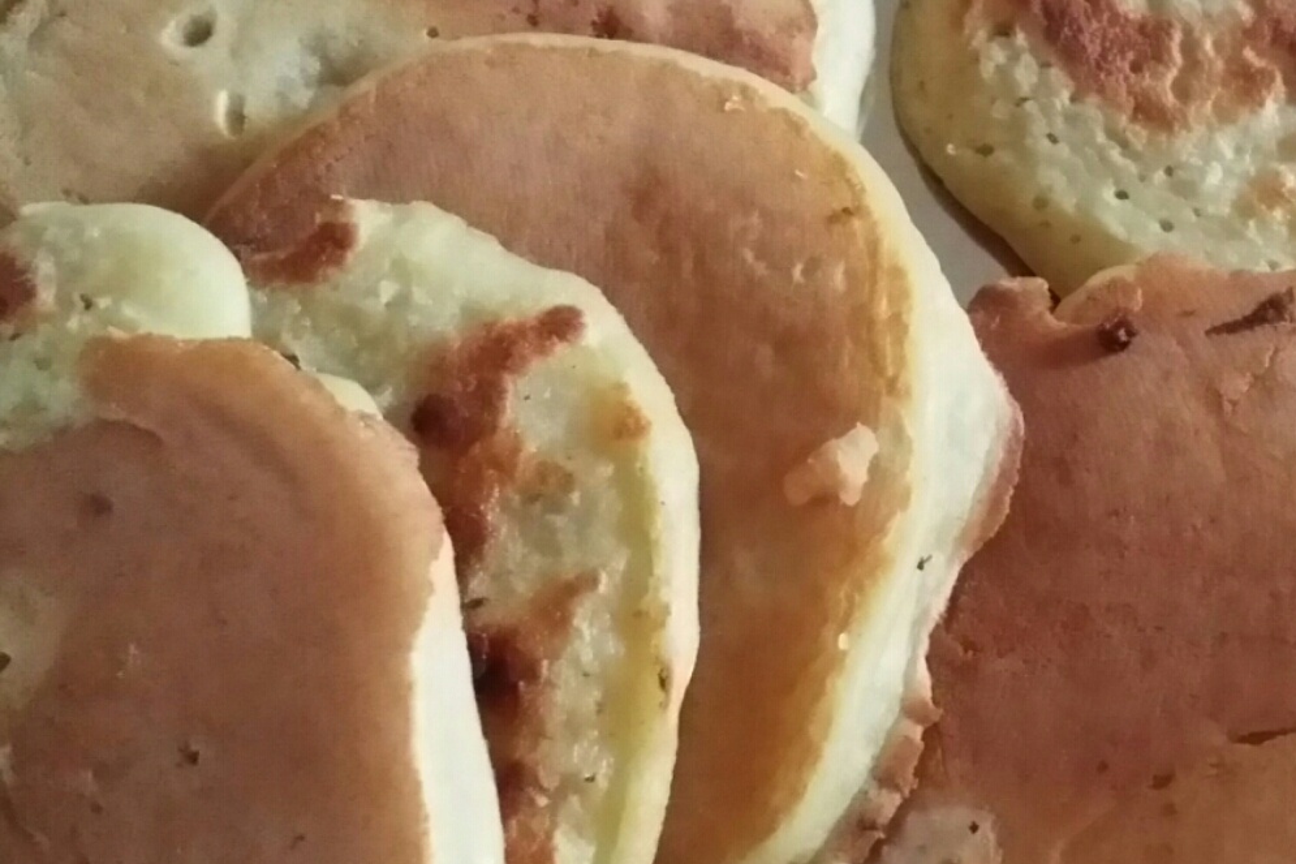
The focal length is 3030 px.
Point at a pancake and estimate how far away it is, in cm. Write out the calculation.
Location: (757, 392)
Edges: (543, 39), (904, 786)
Size in the image = sqrt((904 - 543)^2 + (786 - 39)^2) = 830 px
Real size: about 8.8 cm
Depth = focal length * real size / size in the image = 3030 * 8.8 / 830 = 32.1 cm
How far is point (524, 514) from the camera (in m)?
0.31
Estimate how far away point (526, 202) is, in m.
0.33
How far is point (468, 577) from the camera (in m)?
0.31
